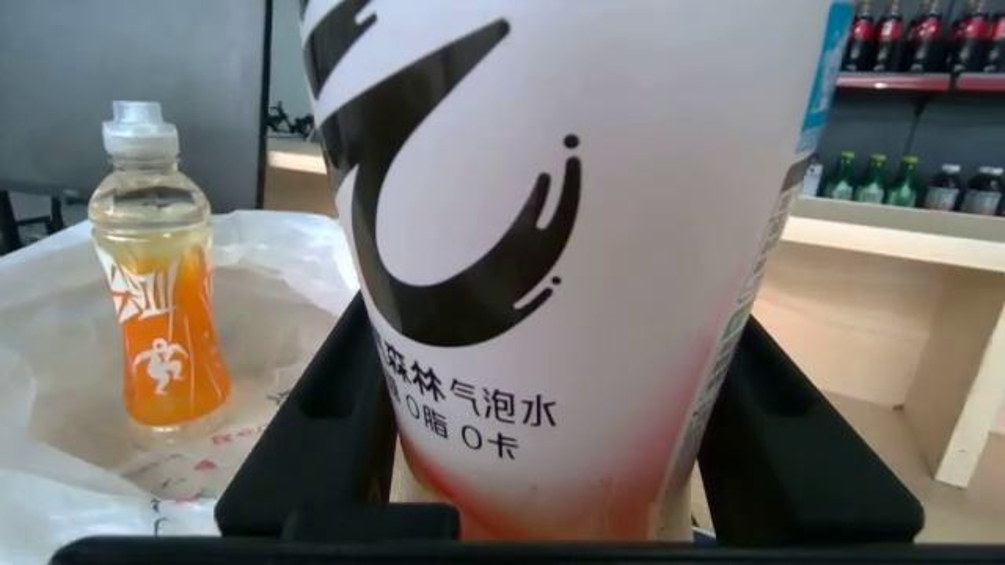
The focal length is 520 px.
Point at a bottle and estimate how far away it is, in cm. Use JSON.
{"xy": [148, 209], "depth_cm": 31.9}
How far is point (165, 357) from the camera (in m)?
0.35
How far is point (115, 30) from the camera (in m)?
0.62
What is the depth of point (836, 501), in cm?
6.5
